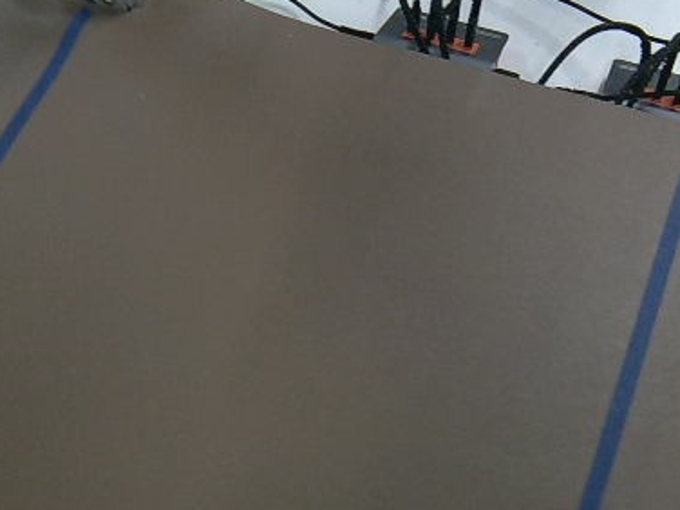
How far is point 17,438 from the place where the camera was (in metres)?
0.443

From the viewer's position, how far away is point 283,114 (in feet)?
1.723

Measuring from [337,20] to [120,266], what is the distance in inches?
12.11

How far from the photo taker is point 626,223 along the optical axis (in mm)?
472

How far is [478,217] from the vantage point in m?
0.481

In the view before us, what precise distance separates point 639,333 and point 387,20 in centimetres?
33.5

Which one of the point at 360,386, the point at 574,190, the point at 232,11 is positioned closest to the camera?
the point at 360,386

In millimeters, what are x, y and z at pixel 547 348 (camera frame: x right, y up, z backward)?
(111, -50, -441)

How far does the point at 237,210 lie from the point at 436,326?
0.449ft

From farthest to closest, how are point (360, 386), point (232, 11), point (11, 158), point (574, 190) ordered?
point (232, 11) → point (11, 158) → point (574, 190) → point (360, 386)

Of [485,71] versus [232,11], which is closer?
[485,71]

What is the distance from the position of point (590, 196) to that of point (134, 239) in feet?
0.872

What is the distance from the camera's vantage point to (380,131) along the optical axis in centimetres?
51.4

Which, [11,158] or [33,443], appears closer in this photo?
[33,443]

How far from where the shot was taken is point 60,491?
42.7 centimetres

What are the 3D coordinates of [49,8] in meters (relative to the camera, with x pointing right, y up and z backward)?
(-0.193, 0.164, -0.580)

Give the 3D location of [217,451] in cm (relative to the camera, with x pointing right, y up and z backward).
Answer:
(-6.3, -10.2, -43.1)

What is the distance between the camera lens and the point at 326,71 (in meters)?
0.538

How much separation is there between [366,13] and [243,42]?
16.6 cm

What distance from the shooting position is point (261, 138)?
51.9 cm

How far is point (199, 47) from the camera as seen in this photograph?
21.81 inches

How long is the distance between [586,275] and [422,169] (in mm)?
115

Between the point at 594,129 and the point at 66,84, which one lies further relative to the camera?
the point at 66,84
